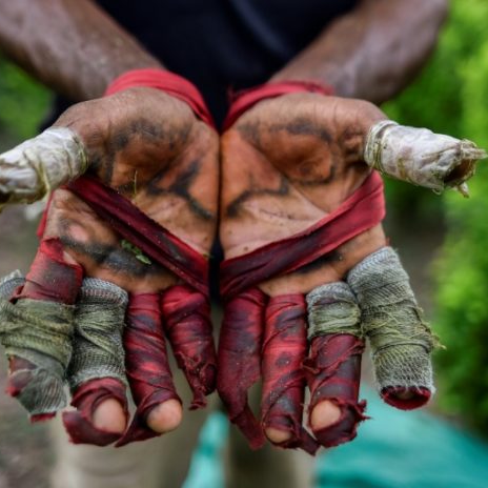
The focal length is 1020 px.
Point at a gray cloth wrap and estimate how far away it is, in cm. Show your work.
Location: (392, 322)
Edges: (371, 253), (413, 387)
Span in pixels = √((413 − 371)² + (387 − 253)²) = 140 px
Real span ≈ 7.2 cm
Depth = focal length × real span ÷ span in pixels = 1020 × 7.2 ÷ 140 = 52.5 cm
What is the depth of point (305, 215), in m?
0.568
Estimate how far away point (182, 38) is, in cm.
67.4
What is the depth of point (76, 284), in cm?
51.8
